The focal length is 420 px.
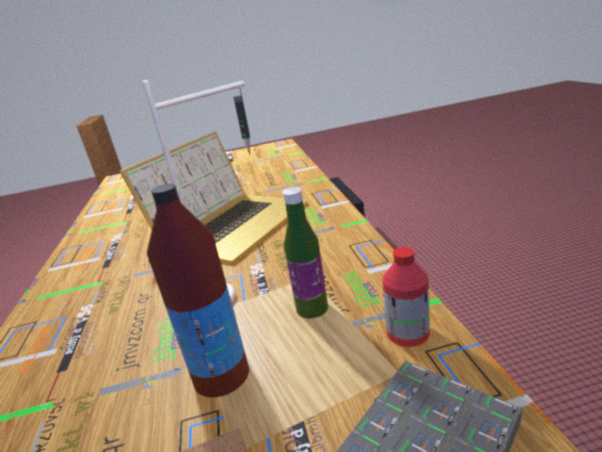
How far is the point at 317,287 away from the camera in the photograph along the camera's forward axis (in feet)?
2.368

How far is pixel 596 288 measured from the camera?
178.1 cm

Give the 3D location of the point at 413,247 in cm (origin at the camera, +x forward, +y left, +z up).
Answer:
(231.3, -61.7, -11.6)

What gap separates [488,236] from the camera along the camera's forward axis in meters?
2.291

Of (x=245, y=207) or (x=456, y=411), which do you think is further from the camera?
(x=245, y=207)

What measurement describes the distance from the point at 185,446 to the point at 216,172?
33.07 inches

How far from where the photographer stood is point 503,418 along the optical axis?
0.485 meters

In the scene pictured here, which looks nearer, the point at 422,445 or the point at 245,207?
the point at 422,445

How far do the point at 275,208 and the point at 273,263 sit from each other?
0.932ft

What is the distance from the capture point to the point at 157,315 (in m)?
0.824

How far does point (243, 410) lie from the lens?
1.923 ft

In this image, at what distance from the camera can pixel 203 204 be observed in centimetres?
119.5

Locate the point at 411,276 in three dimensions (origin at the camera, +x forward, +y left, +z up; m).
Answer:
(0.605, -0.159, -0.072)

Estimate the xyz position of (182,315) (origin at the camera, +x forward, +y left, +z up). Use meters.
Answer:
(0.552, 0.156, -0.118)

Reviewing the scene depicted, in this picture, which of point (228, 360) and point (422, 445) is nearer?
point (422, 445)

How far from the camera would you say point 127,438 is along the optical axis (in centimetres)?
57.3

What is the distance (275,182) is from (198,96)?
0.732 metres

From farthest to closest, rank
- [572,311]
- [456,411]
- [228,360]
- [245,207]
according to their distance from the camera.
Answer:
[572,311], [245,207], [228,360], [456,411]

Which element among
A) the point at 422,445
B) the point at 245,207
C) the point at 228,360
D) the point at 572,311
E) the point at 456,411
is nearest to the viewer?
the point at 422,445

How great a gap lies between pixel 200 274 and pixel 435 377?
333 mm

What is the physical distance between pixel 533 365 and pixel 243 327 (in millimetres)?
1204

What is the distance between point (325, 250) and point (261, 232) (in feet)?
0.642

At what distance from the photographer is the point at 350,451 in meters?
0.478
